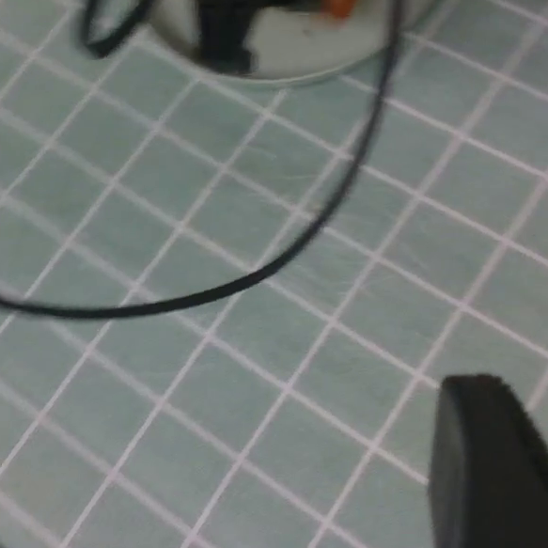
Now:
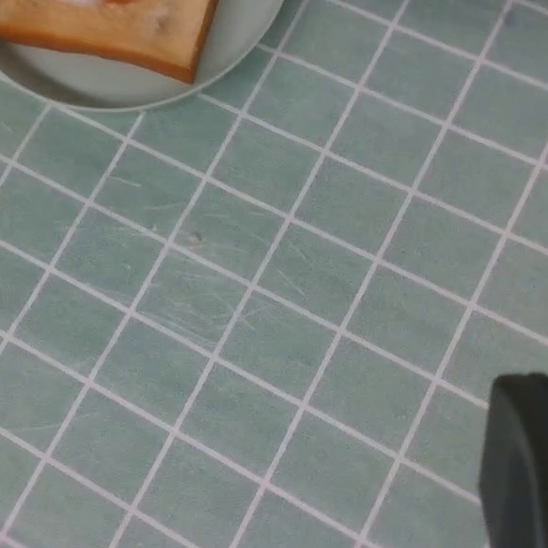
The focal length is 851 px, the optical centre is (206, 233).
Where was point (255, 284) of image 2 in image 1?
[379, 255]
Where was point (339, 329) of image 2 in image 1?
[461, 304]
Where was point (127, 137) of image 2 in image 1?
[267, 111]
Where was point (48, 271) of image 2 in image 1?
[179, 228]
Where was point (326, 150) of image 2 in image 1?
[464, 134]
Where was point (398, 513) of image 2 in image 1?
hidden
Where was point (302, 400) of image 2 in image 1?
[417, 370]
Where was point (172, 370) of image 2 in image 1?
[289, 330]
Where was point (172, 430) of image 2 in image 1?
[285, 388]
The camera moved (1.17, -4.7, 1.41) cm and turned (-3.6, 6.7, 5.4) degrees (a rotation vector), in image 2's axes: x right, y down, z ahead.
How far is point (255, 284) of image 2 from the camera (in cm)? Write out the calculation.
Match in image 1: (379, 255)
Lens distortion: small
With the camera's turn undone = (379, 255) rotated by (3.6, -6.7, -5.4) degrees = (276, 190)
Shift in y = 190 − 284 = -94 px
Pixels from centre = 190 − 233 = -43 px
Depth = (focal length × move down − pixels from centre × move ahead) / shift = (851 × (-4.7) − (-43) × 1.41) / (-94) = (-3999.7 − (-60.63)) / (-94) = -3939.07 / (-94) = 41.9 cm
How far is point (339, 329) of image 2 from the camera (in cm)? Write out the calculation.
Match in image 1: (461, 304)
Lens distortion: small
With the camera's turn undone = (461, 304) rotated by (3.6, -6.7, -5.4) degrees = (358, 230)
Shift in y = 230 − 329 = -99 px
Pixels from centre = 230 − 233 = -3 px
Depth = (focal length × move down − pixels from centre × move ahead) / shift = (851 × (-4.7) − (-3) × 1.41) / (-99) = (-3999.7 − (-4.23)) / (-99) = -3995.47 / (-99) = 40.4 cm
